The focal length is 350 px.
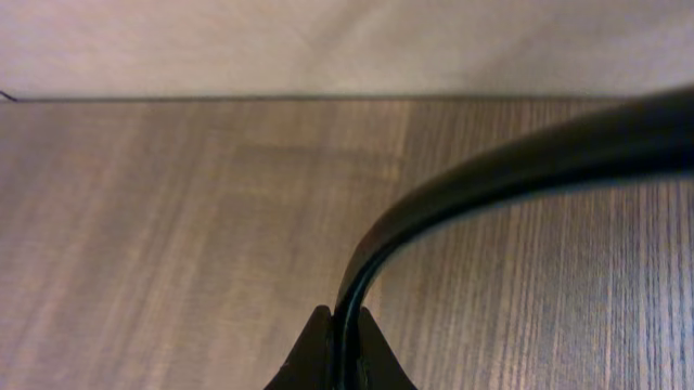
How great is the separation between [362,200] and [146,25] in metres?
0.15

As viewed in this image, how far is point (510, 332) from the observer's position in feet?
0.46

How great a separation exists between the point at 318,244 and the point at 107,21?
0.548ft

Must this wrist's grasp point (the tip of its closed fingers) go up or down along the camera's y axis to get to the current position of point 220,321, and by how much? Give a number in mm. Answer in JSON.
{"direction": "down", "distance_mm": 29}

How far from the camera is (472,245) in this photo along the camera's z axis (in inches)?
6.18

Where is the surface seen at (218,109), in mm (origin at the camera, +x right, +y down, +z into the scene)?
(-82, -56, 231)

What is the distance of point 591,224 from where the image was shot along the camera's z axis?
0.481 feet

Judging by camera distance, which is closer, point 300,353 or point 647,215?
point 300,353

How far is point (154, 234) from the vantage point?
209 mm

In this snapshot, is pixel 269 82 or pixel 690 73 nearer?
pixel 690 73

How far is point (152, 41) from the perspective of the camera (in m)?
0.20

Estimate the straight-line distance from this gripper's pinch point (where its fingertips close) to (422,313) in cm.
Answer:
6.9

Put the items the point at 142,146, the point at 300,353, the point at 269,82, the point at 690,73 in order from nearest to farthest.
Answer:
the point at 300,353, the point at 690,73, the point at 269,82, the point at 142,146

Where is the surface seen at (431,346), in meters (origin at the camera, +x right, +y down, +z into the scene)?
(0.037, 0.064, 0.147)

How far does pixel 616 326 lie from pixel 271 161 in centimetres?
17.6

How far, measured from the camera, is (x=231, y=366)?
167mm

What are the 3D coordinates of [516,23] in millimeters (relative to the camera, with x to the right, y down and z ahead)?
(68, -67, 137)

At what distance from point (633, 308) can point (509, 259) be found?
46 mm

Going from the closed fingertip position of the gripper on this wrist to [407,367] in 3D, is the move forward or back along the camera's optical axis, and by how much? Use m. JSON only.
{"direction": "forward", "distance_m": 0.052}

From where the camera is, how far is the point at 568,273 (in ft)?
0.47

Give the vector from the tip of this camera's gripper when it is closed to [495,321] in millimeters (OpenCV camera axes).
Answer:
(63, 17, 49)

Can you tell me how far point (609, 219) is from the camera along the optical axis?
14.5 cm

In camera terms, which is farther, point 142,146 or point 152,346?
point 142,146

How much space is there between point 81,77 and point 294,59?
0.571 feet

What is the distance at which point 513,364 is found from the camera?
137 mm

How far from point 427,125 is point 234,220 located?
4.63 inches

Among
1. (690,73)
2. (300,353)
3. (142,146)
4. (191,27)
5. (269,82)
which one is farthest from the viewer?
(142,146)
